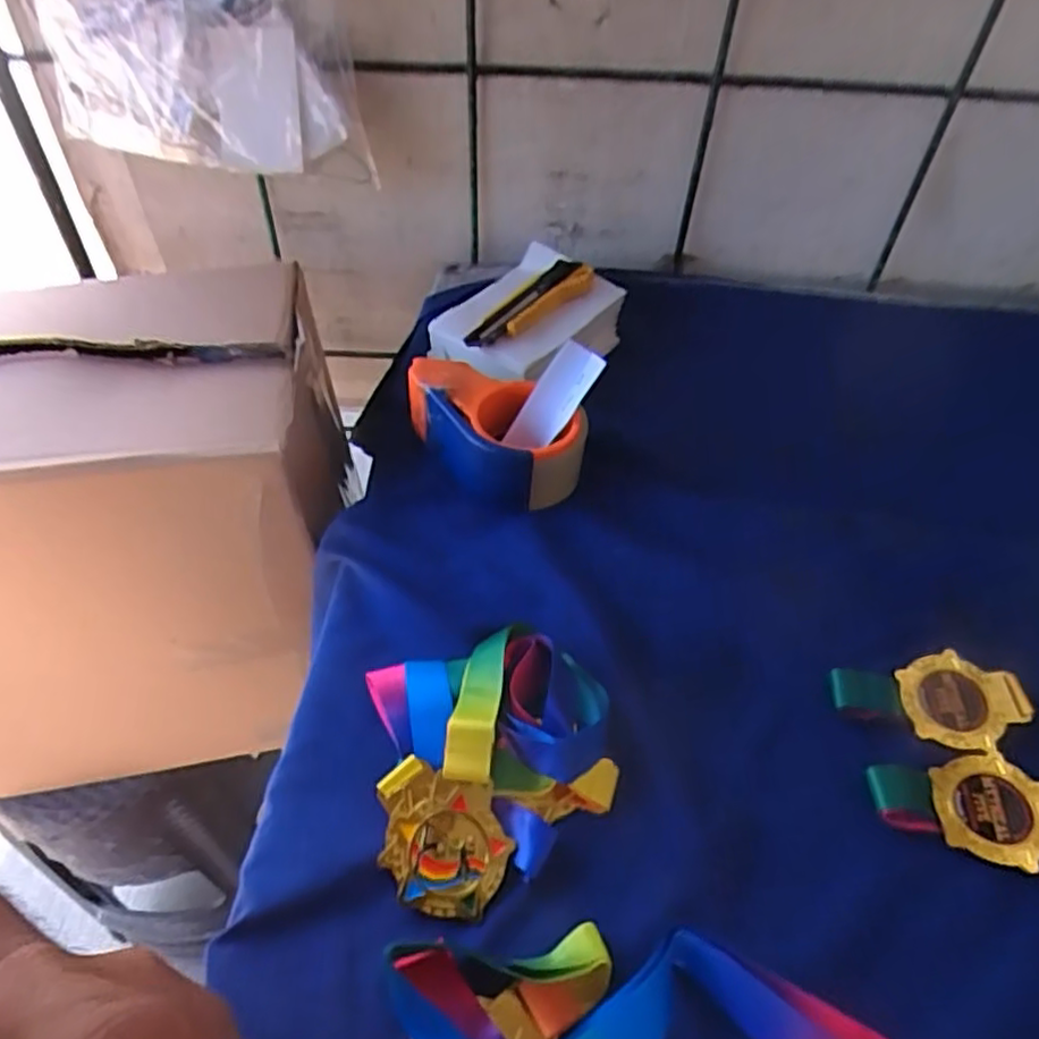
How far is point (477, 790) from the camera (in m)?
0.394
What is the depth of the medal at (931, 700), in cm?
44.0
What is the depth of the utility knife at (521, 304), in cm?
64.5
